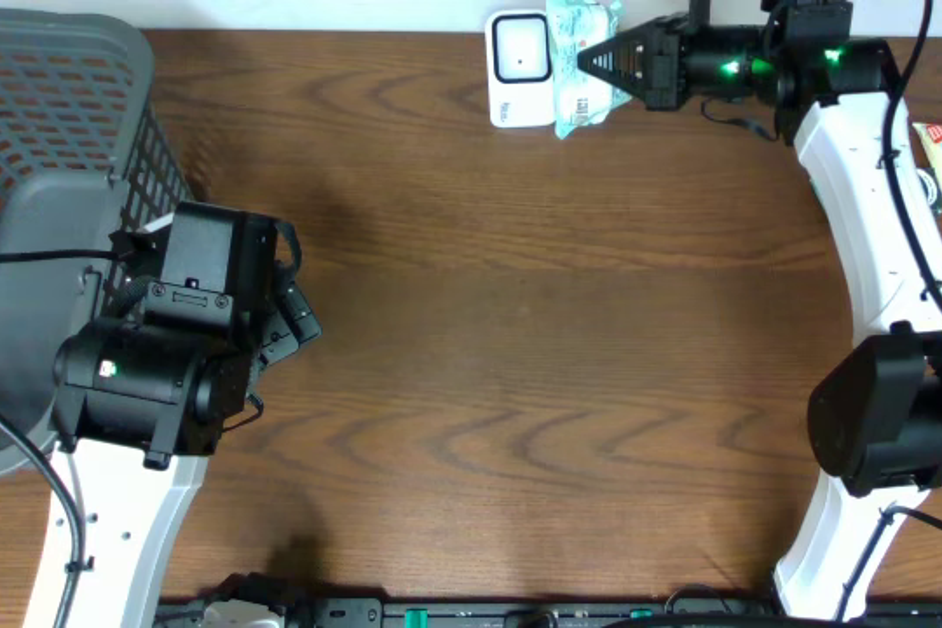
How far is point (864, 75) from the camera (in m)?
0.549
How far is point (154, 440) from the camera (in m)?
0.397
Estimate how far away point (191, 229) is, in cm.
45.6
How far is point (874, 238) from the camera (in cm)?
50.1
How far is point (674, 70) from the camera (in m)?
0.642
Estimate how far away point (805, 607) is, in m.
0.653
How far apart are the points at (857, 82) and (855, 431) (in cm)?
23.9
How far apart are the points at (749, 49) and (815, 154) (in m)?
0.135
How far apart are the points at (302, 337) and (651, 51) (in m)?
0.373
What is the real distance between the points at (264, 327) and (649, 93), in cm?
36.4
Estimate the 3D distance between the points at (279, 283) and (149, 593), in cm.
26.1
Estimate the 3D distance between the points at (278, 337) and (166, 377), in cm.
19.1
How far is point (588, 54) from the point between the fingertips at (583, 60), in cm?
1.0
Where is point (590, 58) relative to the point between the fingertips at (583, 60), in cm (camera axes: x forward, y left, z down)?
-0.9, -0.5, 0.1
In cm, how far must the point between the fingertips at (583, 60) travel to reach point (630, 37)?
5.6
